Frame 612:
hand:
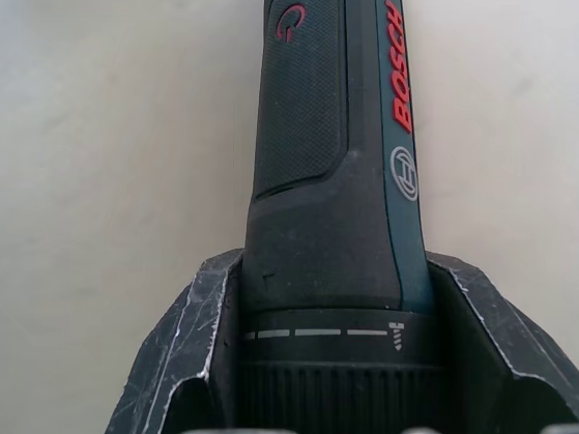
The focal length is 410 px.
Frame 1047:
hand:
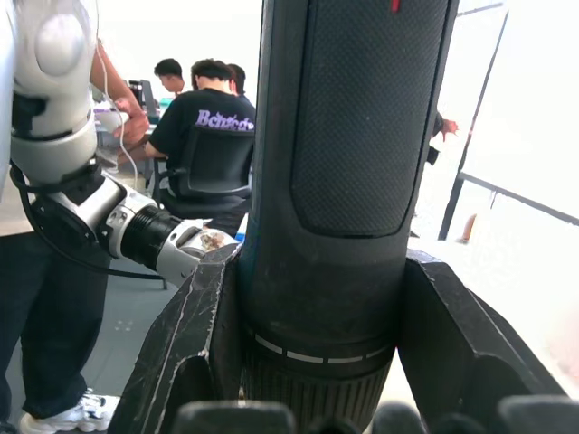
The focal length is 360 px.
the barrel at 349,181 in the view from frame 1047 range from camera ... 2.5 inches.
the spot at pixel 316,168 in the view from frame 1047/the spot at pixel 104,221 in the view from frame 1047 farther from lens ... The spot at pixel 104,221 in the view from frame 1047.
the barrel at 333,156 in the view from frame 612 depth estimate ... 3.1 inches.
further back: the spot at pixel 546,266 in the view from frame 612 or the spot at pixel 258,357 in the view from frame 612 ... The spot at pixel 546,266 in the view from frame 612.
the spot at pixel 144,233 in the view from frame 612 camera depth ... 4.3 inches.
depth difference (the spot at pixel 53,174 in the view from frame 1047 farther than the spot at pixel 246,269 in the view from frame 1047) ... 8.8 inches.
